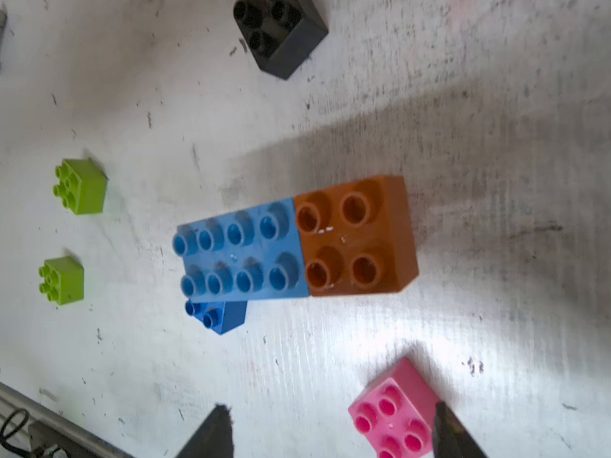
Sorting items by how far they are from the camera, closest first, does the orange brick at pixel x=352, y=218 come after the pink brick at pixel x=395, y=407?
no

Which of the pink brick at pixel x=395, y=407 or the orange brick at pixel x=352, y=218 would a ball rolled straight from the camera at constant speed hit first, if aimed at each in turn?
the orange brick

